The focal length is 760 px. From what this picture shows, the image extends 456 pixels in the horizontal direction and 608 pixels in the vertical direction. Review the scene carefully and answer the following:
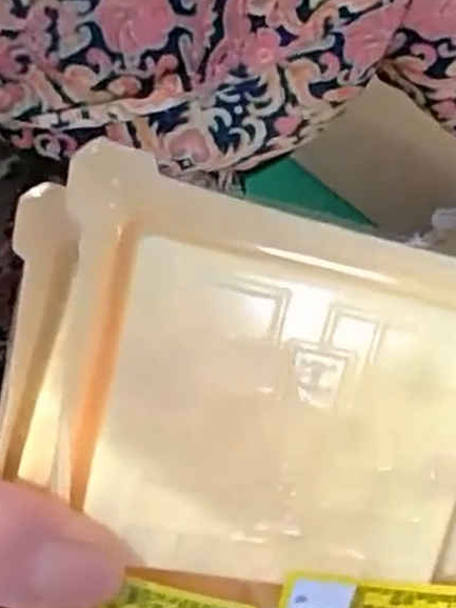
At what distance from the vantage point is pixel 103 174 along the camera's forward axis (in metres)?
0.11

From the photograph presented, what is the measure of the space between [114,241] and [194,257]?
1.1 cm

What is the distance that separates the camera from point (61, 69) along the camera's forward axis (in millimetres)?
224

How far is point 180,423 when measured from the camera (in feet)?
0.38

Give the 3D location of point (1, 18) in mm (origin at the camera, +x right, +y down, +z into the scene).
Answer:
(-51, -64, 197)

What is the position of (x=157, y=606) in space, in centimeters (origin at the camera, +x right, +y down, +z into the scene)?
(-1.2, 4.9, 12.0)

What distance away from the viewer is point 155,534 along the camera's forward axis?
11.8cm

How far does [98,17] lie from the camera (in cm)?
21.4

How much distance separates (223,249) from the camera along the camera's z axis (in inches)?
4.54

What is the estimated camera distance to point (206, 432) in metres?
0.12

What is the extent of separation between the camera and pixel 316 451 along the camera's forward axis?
11.8 cm

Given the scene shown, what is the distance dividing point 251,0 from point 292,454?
0.13m

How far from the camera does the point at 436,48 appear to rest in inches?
8.67

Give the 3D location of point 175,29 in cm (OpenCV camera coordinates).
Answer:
(-1.2, -7.0, 21.6)
